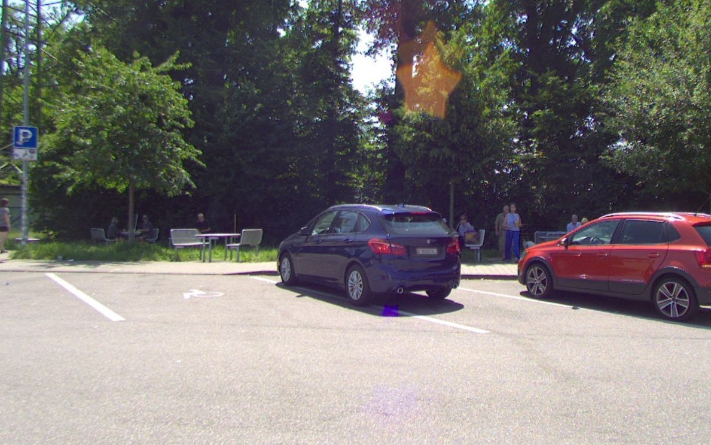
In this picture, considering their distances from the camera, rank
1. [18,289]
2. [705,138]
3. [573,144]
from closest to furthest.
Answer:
[18,289]
[705,138]
[573,144]

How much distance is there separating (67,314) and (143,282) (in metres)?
3.43

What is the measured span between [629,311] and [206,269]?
9428 millimetres

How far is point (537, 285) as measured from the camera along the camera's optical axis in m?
10.3

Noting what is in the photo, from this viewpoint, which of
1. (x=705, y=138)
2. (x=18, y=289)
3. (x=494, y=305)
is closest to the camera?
(x=494, y=305)

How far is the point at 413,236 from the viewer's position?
9007 millimetres

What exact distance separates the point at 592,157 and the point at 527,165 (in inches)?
124

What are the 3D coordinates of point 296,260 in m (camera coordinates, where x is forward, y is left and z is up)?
(11.24, 1.09, -0.68)

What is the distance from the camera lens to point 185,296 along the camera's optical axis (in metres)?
10.1

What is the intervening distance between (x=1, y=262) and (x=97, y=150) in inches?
153

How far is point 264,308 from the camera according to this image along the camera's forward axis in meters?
8.90

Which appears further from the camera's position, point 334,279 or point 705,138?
point 705,138

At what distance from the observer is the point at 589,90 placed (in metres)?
24.3

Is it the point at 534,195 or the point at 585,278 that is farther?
the point at 534,195

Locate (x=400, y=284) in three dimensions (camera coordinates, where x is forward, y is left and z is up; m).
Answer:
(8.83, -0.68, -0.88)

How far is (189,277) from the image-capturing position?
42.8 feet

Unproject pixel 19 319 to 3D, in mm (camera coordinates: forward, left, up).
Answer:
(8034, 4394, -1213)

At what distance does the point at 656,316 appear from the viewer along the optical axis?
27.0 ft

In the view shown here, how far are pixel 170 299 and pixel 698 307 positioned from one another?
792 centimetres

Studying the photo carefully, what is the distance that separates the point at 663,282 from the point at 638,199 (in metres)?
14.9

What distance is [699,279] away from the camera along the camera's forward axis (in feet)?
25.5

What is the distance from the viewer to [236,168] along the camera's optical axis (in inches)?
1084

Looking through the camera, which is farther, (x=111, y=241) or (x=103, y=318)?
(x=111, y=241)
